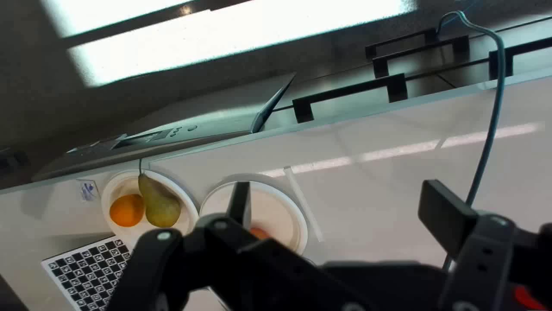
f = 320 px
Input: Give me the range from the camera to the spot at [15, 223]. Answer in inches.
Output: 32.9 in
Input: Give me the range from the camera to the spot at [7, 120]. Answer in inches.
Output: 61.9 in
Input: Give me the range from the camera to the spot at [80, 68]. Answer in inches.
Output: 54.0 in
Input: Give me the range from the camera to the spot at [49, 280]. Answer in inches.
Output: 36.0 in
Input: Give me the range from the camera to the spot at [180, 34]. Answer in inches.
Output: 48.4 in
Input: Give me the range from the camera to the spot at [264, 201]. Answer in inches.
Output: 24.8 in
